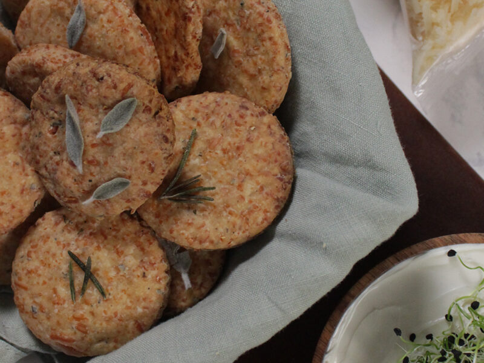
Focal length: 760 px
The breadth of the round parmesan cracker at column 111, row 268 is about 6.2cm.
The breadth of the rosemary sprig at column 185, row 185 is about 1.7cm.
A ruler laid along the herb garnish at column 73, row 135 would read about 2.8cm.
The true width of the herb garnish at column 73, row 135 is 0.6cm.
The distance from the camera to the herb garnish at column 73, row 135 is 27.2cm.
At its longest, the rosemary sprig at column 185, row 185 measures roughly 2.8cm.
